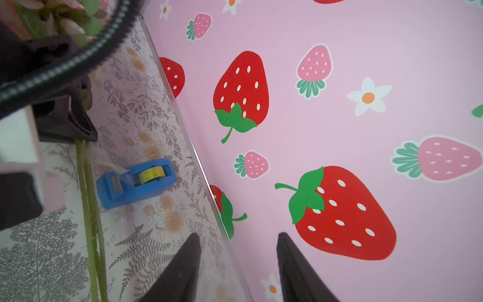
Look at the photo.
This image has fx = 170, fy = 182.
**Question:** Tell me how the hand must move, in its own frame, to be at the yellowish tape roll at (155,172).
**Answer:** left: 6.0 in / down: 3.3 in / forward: 7.5 in

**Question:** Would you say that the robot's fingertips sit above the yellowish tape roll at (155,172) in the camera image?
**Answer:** no

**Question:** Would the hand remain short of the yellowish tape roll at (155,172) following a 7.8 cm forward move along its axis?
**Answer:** yes

